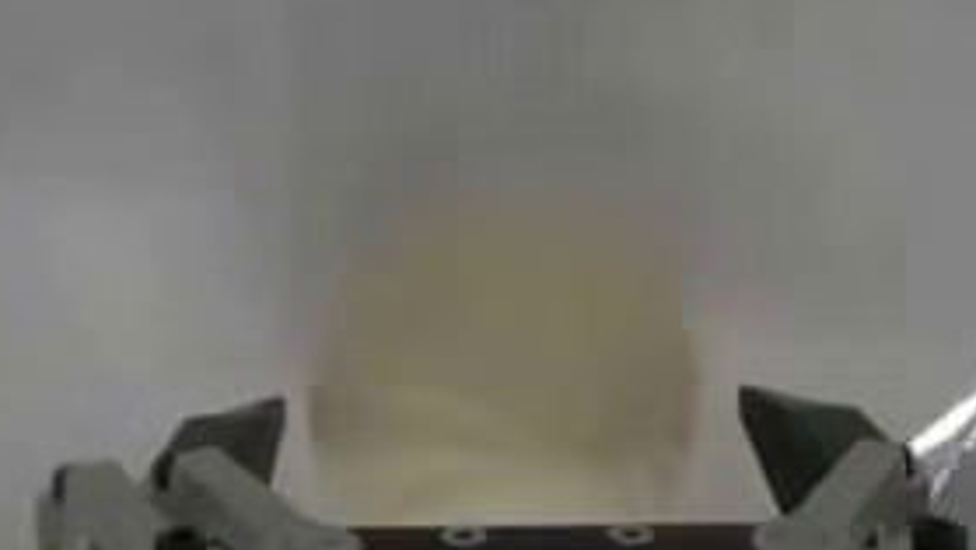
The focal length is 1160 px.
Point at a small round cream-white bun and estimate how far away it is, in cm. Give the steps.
Location: (494, 348)
Opposite edges: (320, 368), (694, 354)
Span in pixels = √((694 − 320)² + (368 − 354)²) = 374 px
Real span ≈ 8.5 cm
Depth = focal length × real span ÷ span in pixels = 1160 × 8.5 ÷ 374 = 26.4 cm
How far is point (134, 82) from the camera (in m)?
0.224
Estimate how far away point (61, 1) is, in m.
0.219
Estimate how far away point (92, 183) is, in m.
0.224
